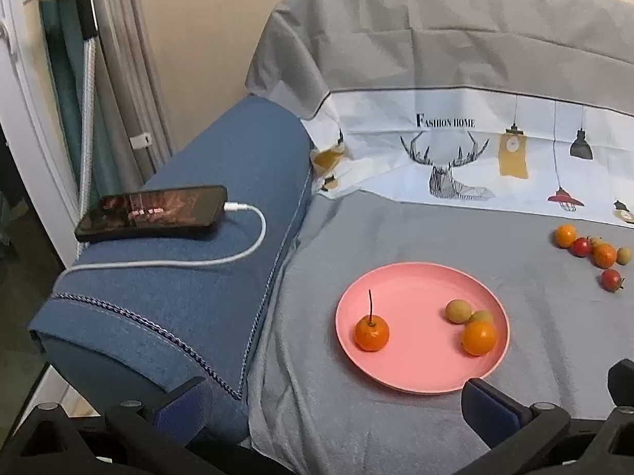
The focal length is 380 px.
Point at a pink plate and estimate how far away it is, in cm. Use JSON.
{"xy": [401, 299], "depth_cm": 47.2}
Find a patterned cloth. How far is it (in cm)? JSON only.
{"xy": [529, 161], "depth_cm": 70.2}
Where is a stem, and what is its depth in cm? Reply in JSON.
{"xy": [370, 317], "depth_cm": 41.1}
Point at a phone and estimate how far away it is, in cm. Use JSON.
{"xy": [152, 213], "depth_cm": 34.8}
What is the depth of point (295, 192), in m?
0.595
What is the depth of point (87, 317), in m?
0.258
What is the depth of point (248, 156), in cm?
50.0
